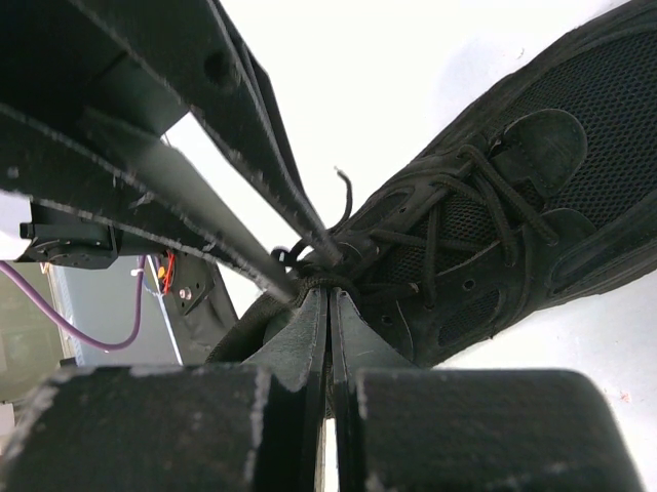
Which of these is closer to the viewer: the surface at (x=314, y=167) or the surface at (x=633, y=434)?
The surface at (x=633, y=434).

Tell me which of the surface at (x=536, y=138) and the surface at (x=299, y=343) is more distant from the lens.
The surface at (x=536, y=138).

If you stretched a string from the surface at (x=633, y=434) straight to the surface at (x=232, y=79), how long would it be?
~8.6 inches.

